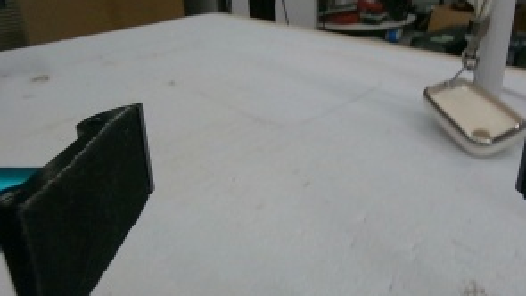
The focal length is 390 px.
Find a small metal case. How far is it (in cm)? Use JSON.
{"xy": [482, 125], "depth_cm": 26.5}
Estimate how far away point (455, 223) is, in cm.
19.2
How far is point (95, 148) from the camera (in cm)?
7.0
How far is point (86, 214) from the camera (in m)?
0.066
